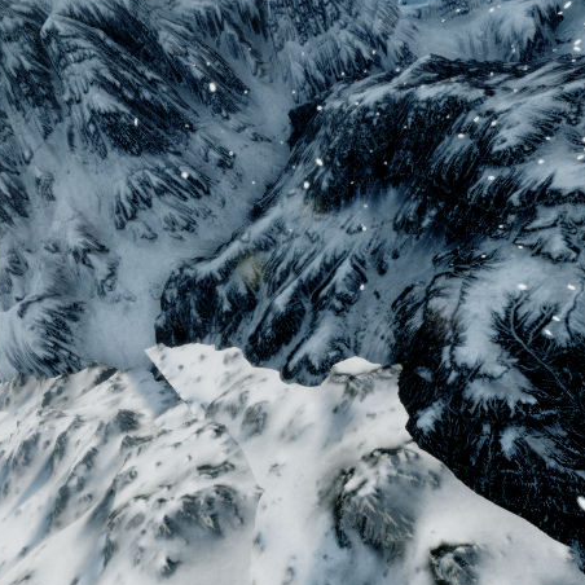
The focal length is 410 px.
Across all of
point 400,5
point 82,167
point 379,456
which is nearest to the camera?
point 379,456

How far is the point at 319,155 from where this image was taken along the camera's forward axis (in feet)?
40.4

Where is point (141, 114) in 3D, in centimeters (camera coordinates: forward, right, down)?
(1480, -507, -611)

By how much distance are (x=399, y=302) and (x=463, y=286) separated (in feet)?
5.21

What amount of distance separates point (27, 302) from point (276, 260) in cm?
816

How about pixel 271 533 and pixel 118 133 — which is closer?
pixel 271 533

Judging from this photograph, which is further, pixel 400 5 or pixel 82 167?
pixel 400 5

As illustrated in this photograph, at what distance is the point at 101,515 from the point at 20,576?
1.67 metres

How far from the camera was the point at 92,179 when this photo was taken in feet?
50.7

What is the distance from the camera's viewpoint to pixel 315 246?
10260mm

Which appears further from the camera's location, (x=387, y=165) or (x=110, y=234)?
(x=110, y=234)

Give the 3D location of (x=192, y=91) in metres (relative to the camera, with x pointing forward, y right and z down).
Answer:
(15.71, -3.60, -7.43)

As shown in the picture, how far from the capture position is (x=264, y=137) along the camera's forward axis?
1595 cm

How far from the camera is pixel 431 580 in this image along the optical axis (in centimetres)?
453

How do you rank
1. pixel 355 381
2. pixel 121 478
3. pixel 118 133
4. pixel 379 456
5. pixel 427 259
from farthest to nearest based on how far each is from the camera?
pixel 118 133 → pixel 121 478 → pixel 427 259 → pixel 355 381 → pixel 379 456

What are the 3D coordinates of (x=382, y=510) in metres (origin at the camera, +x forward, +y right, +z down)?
(5.12, 1.15, 2.74)

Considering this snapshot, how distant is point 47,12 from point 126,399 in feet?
46.8

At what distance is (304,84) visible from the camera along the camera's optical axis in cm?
1574

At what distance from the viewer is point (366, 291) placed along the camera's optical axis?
329 inches

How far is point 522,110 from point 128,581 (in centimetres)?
999

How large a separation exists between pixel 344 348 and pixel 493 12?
51.4 feet

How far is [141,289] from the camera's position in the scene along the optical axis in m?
13.7

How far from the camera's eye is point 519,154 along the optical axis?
6.59 meters
